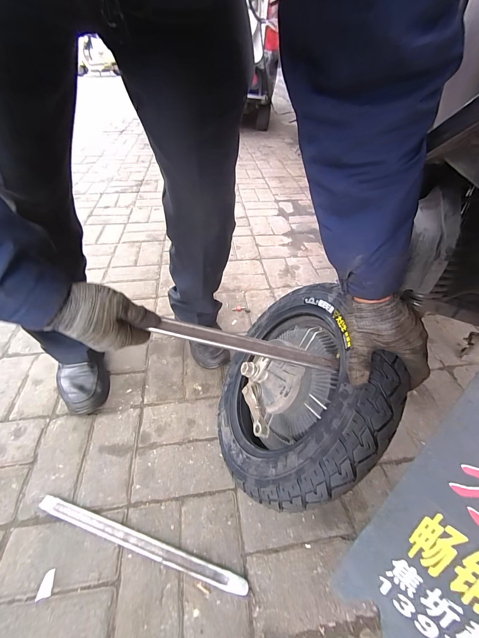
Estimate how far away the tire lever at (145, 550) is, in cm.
45.7
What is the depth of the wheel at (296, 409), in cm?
47.3
